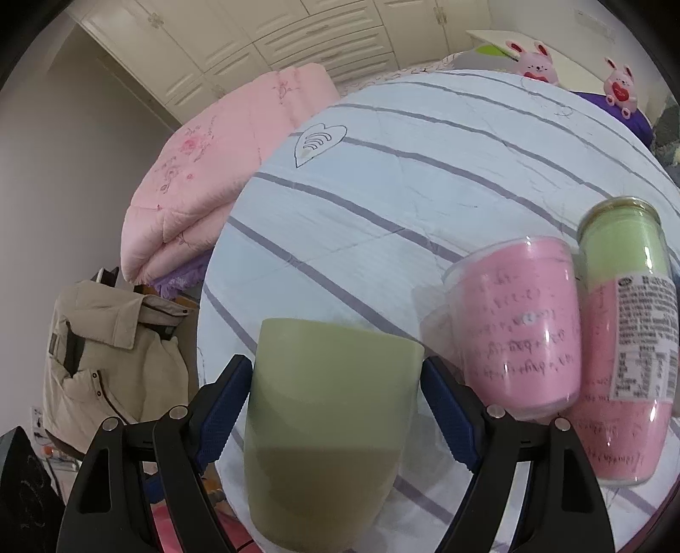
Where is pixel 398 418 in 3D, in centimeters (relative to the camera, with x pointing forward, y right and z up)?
(9.4, 2.5, -5.1)

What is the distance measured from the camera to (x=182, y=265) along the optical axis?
2.834 ft

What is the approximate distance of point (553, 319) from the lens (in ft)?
0.239

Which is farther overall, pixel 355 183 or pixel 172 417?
pixel 355 183

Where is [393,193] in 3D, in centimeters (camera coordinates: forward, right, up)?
(18.5, 4.4, 7.4)

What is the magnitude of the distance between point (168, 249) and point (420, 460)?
0.930m

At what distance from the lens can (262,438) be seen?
0.305 feet

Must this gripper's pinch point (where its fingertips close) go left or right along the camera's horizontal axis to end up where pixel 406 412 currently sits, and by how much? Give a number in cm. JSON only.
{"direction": "right", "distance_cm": 2.8}

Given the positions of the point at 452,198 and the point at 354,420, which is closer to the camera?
the point at 354,420

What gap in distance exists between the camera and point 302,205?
0.215 meters

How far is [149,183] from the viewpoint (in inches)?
30.36

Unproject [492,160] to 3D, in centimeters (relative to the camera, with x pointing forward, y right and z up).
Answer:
(16.3, 12.5, 10.5)

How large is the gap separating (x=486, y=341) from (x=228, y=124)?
1062mm

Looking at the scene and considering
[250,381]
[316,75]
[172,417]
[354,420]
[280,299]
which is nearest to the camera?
[172,417]

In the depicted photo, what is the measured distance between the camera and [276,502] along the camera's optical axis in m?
0.084

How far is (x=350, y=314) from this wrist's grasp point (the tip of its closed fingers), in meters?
0.042

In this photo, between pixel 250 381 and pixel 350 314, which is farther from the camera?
pixel 350 314

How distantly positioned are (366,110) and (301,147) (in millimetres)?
85

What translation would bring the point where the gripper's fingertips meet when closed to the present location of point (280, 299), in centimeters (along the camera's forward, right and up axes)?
(6.0, -4.1, 3.1)

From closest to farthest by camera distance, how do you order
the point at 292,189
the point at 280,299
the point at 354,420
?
the point at 354,420 → the point at 280,299 → the point at 292,189

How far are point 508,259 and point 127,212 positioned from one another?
1163mm

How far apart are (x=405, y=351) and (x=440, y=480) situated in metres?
0.085

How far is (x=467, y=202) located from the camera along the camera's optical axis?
0.525 ft

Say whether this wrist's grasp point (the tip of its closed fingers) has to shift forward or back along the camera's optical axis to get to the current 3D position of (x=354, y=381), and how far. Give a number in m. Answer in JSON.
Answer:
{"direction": "back", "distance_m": 0.039}

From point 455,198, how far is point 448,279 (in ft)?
0.208

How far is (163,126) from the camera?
223.6 centimetres

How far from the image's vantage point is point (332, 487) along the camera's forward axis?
0.272 feet
